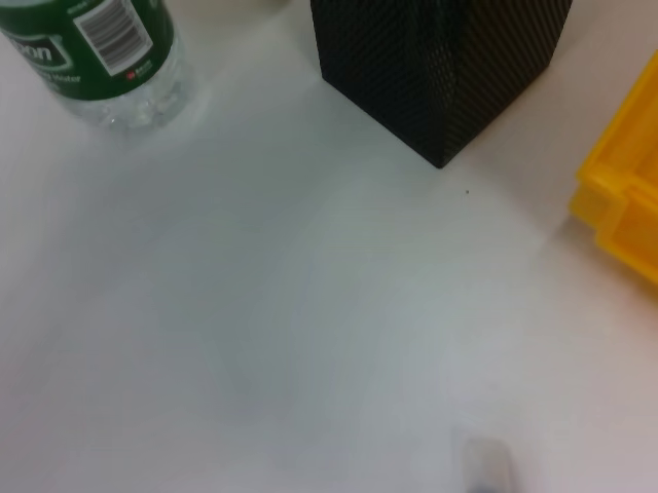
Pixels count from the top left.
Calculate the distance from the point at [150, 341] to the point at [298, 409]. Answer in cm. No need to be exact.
about 6 cm
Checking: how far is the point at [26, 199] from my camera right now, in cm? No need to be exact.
about 27 cm
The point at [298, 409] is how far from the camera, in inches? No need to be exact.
about 9 in
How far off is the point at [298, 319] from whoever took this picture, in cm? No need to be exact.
about 24 cm
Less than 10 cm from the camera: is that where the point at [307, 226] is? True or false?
false
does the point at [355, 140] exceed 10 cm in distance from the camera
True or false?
true
